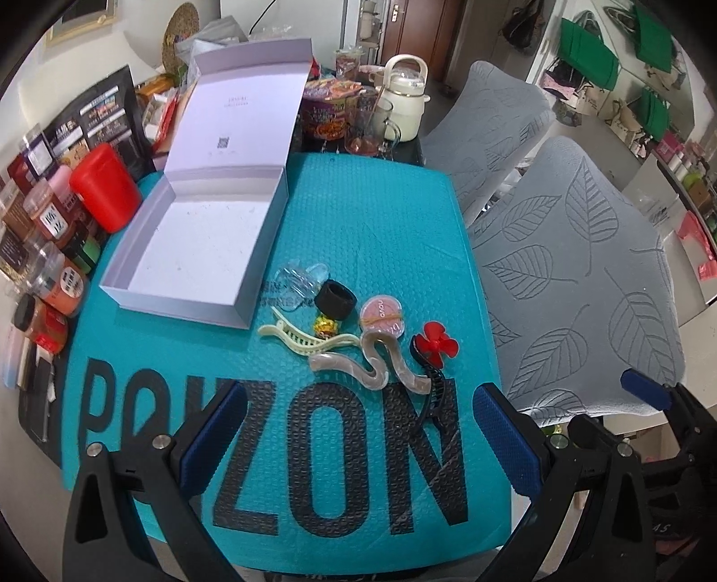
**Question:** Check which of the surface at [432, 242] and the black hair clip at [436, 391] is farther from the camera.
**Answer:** surface at [432, 242]

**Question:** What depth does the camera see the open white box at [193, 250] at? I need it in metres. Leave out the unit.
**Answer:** 0.340

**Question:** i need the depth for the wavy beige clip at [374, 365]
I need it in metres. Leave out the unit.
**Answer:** 0.260

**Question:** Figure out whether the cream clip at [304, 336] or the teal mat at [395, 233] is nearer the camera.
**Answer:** cream clip

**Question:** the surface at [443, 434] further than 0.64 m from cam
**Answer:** no

